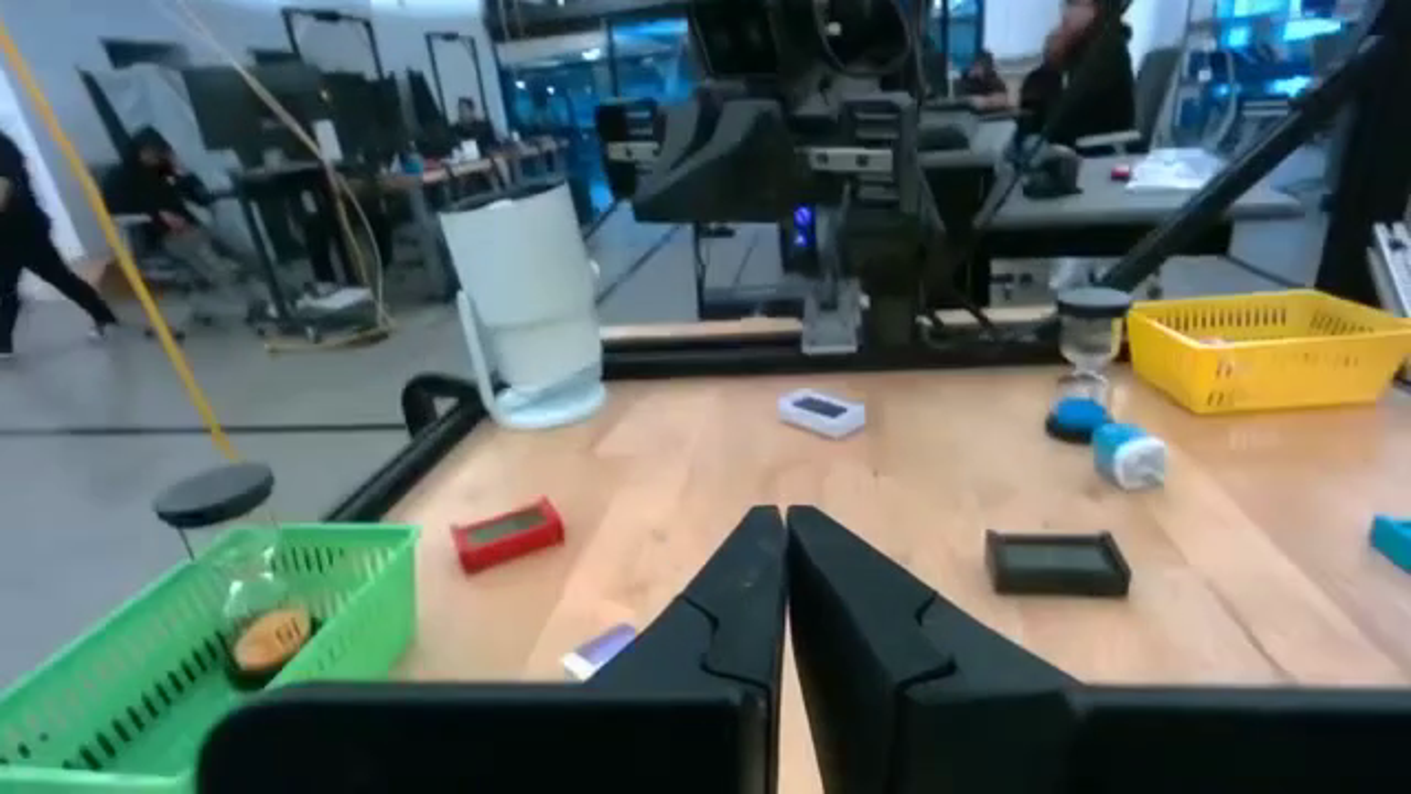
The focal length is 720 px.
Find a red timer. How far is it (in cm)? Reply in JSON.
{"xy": [516, 532], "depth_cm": 42.7}
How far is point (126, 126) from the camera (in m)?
3.892
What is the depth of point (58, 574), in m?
1.986
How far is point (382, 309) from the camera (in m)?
3.846
